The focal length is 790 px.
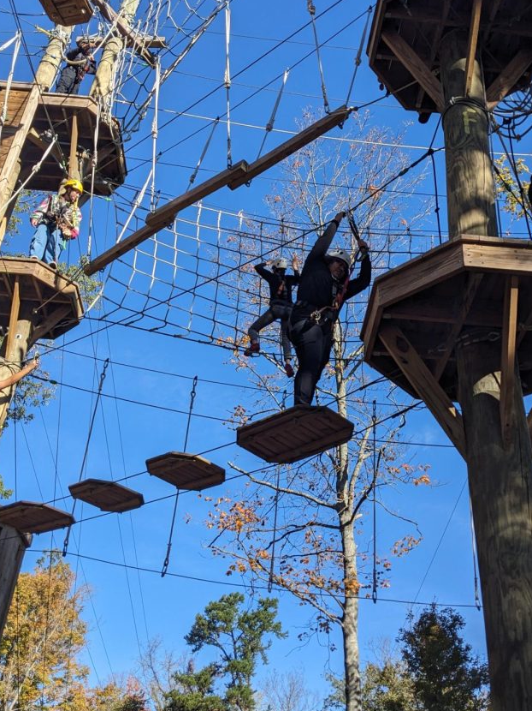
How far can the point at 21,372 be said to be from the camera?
8.41m

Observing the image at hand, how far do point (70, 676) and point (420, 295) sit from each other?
28025 mm

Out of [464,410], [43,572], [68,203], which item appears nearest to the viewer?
[464,410]

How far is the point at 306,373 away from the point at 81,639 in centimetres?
2672

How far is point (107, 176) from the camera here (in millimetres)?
11977

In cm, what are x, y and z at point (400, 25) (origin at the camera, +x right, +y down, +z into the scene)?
(106, -259, 609)

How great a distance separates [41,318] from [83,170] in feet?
9.30

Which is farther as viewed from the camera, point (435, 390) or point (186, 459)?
point (186, 459)

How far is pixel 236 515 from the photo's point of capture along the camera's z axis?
1557cm

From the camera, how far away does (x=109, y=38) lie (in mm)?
11808

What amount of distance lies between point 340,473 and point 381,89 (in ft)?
30.2

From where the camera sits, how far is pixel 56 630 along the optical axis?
29010 mm

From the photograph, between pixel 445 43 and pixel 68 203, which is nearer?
pixel 445 43

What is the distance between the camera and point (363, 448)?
49.4 feet

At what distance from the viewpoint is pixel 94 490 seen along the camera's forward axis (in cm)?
742

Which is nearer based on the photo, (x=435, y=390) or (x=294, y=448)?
(x=435, y=390)

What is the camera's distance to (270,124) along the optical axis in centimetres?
695

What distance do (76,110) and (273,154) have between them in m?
5.26

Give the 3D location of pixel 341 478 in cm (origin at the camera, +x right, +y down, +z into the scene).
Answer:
(141, 226, 1471)

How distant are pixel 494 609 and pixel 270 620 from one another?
33.0 m

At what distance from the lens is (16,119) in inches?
415

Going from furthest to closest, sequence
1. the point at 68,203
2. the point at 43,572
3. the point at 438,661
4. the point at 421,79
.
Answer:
the point at 43,572, the point at 438,661, the point at 68,203, the point at 421,79

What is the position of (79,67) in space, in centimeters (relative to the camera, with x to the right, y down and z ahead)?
(-288, -447, 1228)
